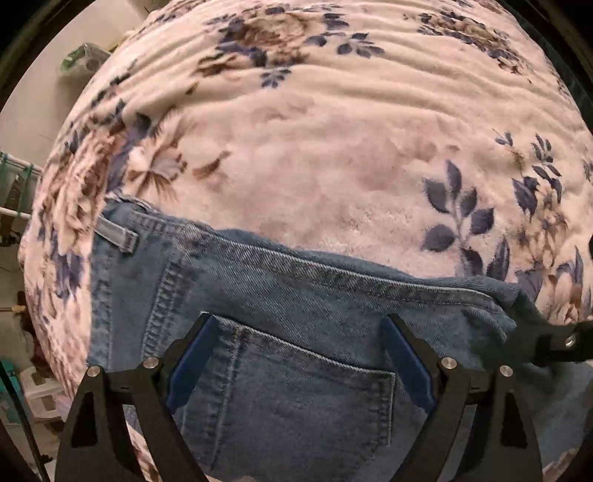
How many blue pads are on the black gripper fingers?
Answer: There are two blue pads on the gripper fingers.
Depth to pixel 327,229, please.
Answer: ~16.5 centimeters
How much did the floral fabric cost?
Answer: I can't tell the price of the floral fabric from a photo.
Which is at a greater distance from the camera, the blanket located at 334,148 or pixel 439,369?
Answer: The blanket located at 334,148
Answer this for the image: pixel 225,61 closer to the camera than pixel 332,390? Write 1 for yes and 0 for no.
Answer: 0
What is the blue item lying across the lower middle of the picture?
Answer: A pair of denim jeans
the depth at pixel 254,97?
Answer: ~19.6 centimeters
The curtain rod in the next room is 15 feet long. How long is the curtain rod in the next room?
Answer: The curtain rod in the next room is 15 feet long.
